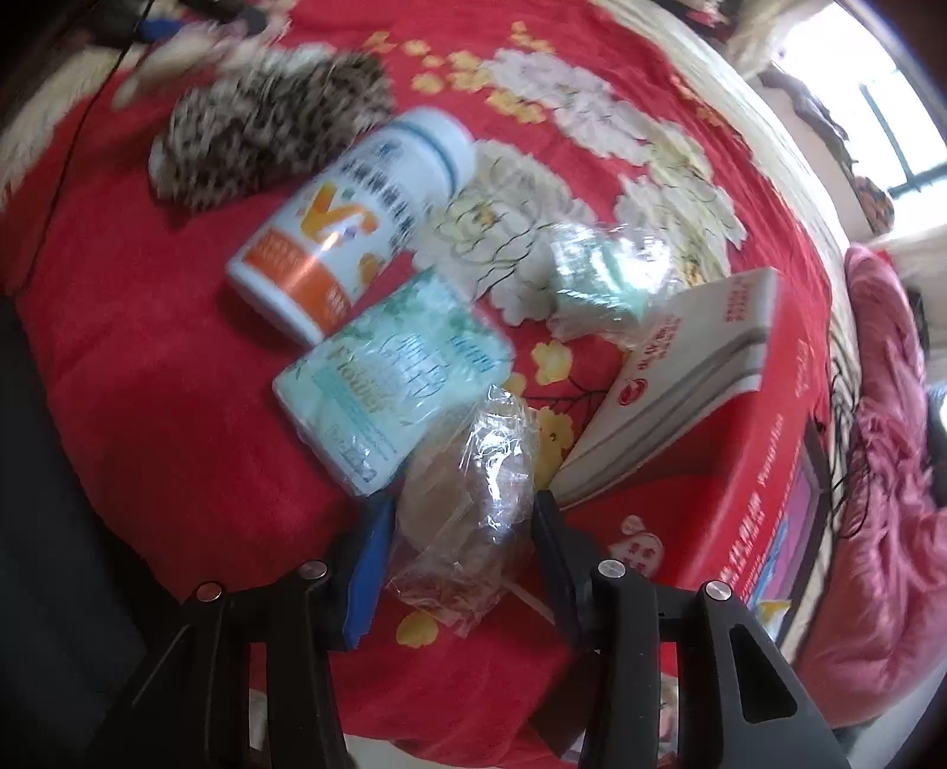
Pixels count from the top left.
The real width of the pale green packet at 415,356 is roughly 1.7 inches.
Straight-line distance, the pale green packet at 415,356 to the white pill bottle at 307,265: 1.9 inches.
The distance from the camera to the white pill bottle is 4.1 inches.
